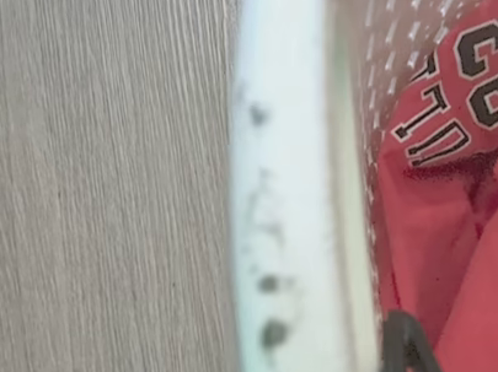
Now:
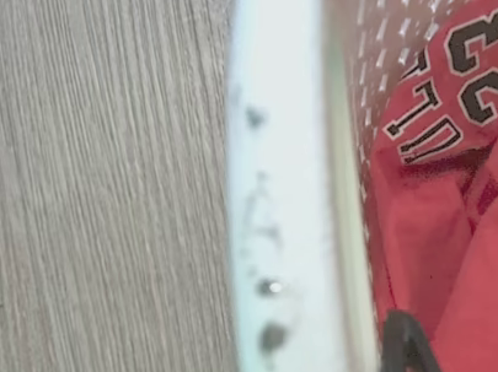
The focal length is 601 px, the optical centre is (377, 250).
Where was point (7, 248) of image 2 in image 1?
out of view
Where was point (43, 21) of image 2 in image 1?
out of view
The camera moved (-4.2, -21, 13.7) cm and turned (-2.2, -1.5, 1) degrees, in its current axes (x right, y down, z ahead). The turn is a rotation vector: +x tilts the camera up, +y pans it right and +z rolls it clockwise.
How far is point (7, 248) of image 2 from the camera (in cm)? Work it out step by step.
Same point in image 1: out of view, so can't triangulate
Depth ~ 23.4 cm
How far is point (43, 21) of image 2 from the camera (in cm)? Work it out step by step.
Same point in image 1: out of view, so can't triangulate
Depth ~ 23.9 cm
